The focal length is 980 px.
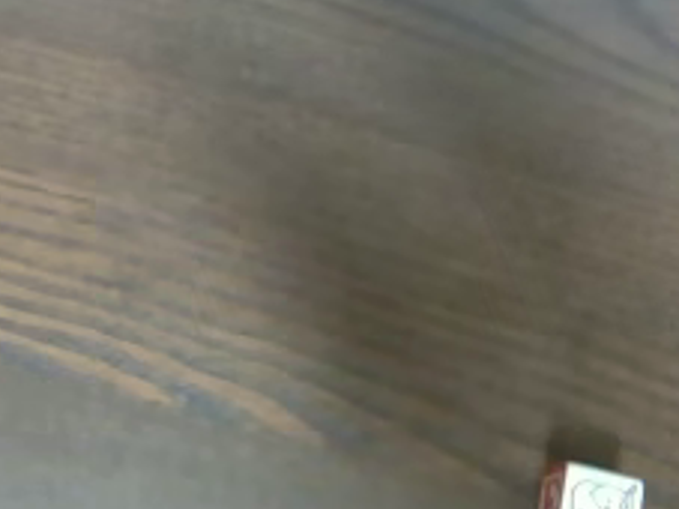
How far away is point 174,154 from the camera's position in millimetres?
423

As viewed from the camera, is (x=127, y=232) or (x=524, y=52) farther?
(x=524, y=52)

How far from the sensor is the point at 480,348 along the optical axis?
0.411 metres

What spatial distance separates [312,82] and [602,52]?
0.461 ft

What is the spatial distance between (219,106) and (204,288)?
86 mm

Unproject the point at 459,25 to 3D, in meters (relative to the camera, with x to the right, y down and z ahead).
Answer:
(0.055, -0.107, 0.466)

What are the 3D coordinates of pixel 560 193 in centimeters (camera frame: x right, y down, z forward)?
(9.8, -2.7, 44.1)

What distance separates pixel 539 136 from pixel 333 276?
119 mm

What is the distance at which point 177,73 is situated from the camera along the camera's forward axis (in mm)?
437

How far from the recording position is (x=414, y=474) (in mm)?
388

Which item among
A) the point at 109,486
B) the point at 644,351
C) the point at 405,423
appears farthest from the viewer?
the point at 644,351

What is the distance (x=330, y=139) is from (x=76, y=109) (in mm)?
112

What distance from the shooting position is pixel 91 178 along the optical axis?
0.414 meters

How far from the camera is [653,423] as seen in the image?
0.409 meters

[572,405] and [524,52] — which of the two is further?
[524,52]

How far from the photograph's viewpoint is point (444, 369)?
1.330 feet

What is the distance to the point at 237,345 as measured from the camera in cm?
39.7

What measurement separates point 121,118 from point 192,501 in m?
0.169

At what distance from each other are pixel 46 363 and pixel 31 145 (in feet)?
0.320

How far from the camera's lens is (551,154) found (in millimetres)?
448

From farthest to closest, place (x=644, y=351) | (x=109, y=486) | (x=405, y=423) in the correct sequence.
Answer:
(x=644, y=351) > (x=405, y=423) > (x=109, y=486)

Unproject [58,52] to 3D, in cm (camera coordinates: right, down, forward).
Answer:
(-12.6, -9.0, 43.3)

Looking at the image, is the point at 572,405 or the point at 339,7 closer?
the point at 572,405
